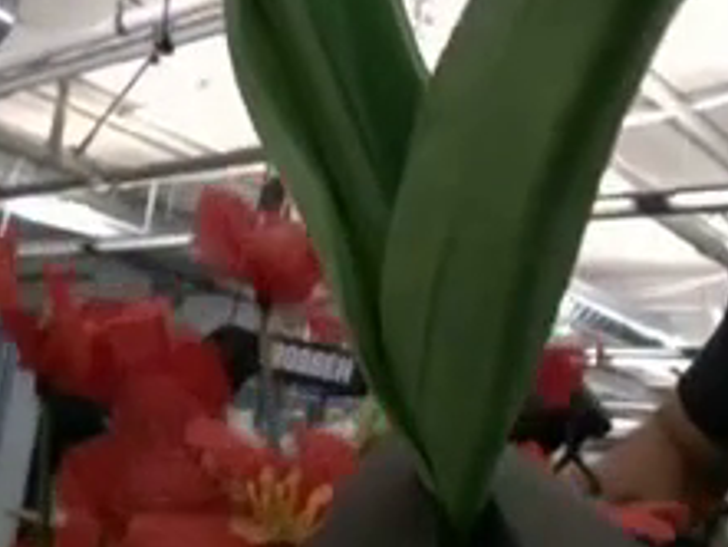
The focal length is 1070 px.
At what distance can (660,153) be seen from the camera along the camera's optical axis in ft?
15.062

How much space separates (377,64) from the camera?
10.4 centimetres

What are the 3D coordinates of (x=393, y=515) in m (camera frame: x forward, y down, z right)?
(0.086, 0.020, 0.002)

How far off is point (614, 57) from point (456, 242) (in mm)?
20

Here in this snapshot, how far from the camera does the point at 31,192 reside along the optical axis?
5.065m

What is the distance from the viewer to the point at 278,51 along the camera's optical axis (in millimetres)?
104

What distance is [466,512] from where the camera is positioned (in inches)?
3.56

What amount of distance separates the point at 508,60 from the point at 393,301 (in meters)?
0.024

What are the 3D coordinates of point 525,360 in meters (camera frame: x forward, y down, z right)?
(0.094, 0.008, 0.014)

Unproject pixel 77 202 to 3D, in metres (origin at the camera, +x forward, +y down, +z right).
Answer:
(4.990, -0.325, -1.334)

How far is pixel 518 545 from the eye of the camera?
0.269 feet

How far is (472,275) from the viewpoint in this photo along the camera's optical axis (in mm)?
92

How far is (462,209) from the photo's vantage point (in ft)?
0.301

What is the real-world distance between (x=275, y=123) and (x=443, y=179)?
2.2 cm

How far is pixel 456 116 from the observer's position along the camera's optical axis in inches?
3.63
